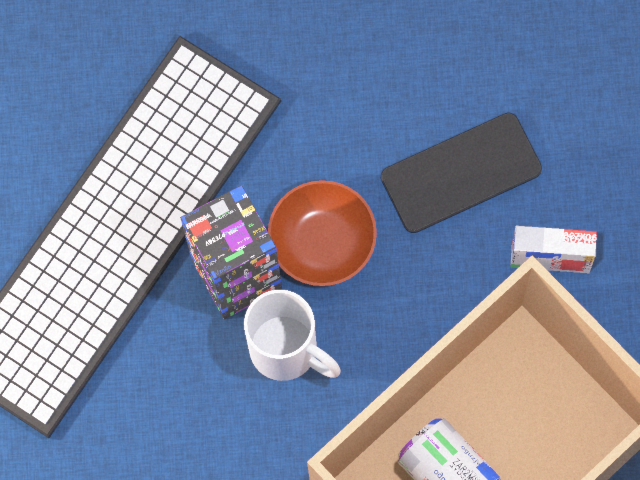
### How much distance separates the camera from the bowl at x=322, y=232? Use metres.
2.69

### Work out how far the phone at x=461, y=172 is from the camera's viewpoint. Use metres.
2.70

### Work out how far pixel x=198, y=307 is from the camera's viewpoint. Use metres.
2.68

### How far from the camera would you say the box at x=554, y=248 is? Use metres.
2.61

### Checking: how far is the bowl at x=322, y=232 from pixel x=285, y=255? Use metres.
0.05

